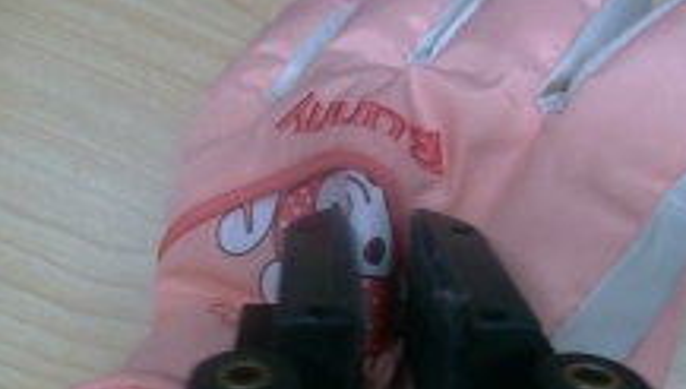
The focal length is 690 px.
Let me know the depth of point [159, 42]. (Unit: centimetres) Just the number.
=> 22
Give the depth of point [336, 26] relative to the camera. (Unit: centimetres) Just the number.
=> 16
what depth is point [599, 93] at
(Unit: centimetres) Just the number.
=> 11
